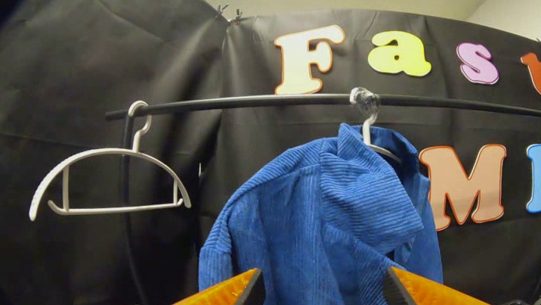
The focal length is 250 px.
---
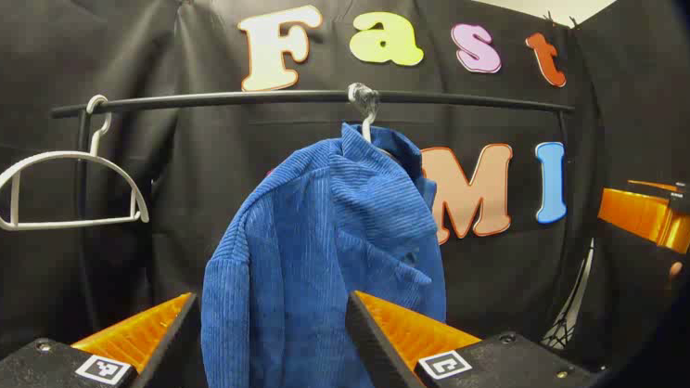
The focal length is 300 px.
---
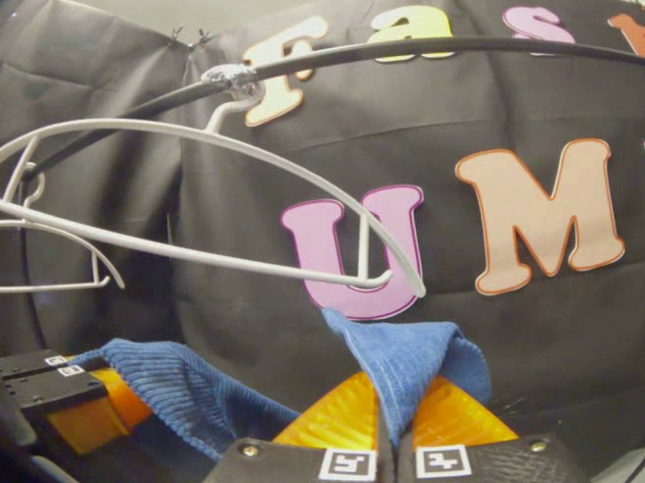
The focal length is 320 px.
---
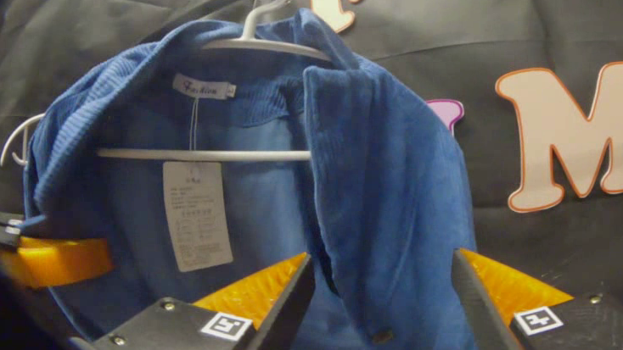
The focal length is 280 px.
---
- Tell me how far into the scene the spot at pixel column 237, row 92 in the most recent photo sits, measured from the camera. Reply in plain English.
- By my estimate, the spot at pixel column 237, row 92 in the most recent photo is 20.8 centimeters from the camera.
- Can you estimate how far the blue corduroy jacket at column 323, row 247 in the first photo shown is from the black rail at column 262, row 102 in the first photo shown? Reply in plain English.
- As the crow flies, the black rail at column 262, row 102 in the first photo shown to the blue corduroy jacket at column 323, row 247 in the first photo shown is 21.9 centimeters.
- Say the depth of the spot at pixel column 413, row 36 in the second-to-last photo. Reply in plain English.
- The range from the camera to the spot at pixel column 413, row 36 in the second-to-last photo is 61.2 centimeters.
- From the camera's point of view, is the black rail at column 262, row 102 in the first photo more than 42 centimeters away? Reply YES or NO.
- NO
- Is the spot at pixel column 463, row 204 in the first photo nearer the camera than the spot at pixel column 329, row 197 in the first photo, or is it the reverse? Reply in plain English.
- The nearer to the camera, of the spot at pixel column 463, row 204 in the first photo and the spot at pixel column 329, row 197 in the first photo, is the spot at pixel column 329, row 197 in the first photo.
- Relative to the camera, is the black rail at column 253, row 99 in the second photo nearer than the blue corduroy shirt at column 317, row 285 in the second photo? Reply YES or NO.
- NO
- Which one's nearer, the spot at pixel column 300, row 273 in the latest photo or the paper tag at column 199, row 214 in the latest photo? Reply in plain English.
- Between the spot at pixel column 300, row 273 in the latest photo and the paper tag at column 199, row 214 in the latest photo, the one that comes first in depth is the spot at pixel column 300, row 273 in the latest photo.
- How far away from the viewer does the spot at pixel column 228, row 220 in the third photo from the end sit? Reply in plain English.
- Along the camera's viewing axis, the spot at pixel column 228, row 220 in the third photo from the end is 71.8 centimeters out.
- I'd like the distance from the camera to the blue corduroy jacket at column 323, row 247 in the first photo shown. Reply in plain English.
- The depth of the blue corduroy jacket at column 323, row 247 in the first photo shown is 18.5 centimeters.
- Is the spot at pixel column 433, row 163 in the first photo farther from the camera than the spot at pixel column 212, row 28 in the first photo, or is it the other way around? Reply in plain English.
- Of the spot at pixel column 433, row 163 in the first photo and the spot at pixel column 212, row 28 in the first photo, the more remote from the camera is the spot at pixel column 212, row 28 in the first photo.
